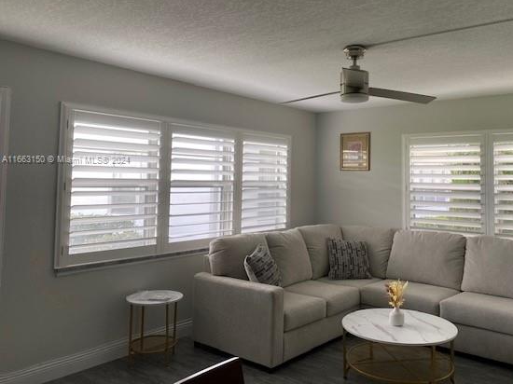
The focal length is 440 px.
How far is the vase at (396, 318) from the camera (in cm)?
327.3
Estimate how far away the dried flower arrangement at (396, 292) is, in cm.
331.6
